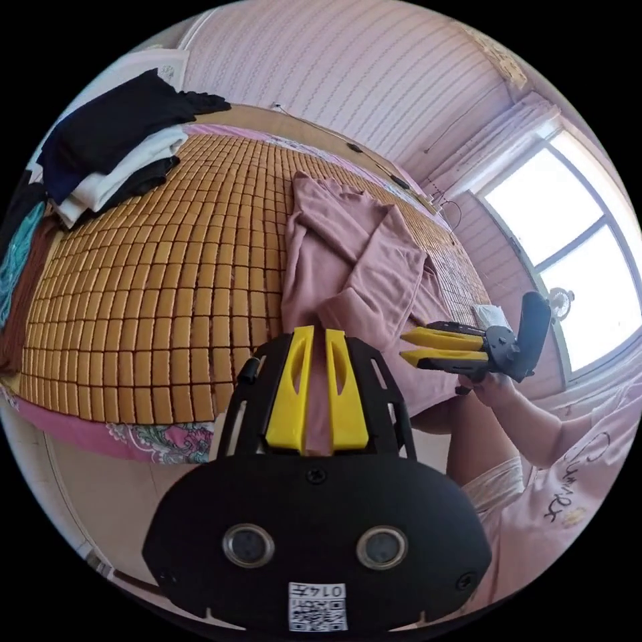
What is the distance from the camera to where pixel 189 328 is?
211 mm

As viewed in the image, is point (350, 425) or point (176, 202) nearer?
point (350, 425)

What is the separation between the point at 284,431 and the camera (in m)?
0.063

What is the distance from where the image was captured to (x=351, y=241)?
0.414 metres

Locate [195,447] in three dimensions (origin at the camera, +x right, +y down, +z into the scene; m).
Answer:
(-0.155, 0.145, 0.168)

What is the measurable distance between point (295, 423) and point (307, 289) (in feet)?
0.822

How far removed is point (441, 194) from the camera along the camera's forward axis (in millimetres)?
1598

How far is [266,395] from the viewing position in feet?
0.246

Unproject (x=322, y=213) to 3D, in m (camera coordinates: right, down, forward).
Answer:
(-0.006, -0.266, 0.397)

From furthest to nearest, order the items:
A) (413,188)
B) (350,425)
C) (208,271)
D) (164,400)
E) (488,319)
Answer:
(413,188) > (488,319) > (208,271) > (164,400) > (350,425)

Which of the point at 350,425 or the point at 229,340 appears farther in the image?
the point at 229,340

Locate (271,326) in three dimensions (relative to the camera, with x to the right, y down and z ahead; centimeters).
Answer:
(-7.7, -0.2, 27.0)

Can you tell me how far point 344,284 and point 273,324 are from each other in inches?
6.33

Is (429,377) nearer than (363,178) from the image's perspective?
Yes

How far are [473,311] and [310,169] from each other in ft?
3.052

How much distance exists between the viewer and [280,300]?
0.961 feet

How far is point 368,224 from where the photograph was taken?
513mm

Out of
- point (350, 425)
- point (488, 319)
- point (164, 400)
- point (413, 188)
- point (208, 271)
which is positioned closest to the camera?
point (350, 425)

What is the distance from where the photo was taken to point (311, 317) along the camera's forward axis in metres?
0.283

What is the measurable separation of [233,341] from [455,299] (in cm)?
77.4

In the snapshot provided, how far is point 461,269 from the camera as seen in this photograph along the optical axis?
0.909 meters

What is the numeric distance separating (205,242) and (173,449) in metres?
0.310

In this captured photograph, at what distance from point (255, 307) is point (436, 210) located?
1.579 meters
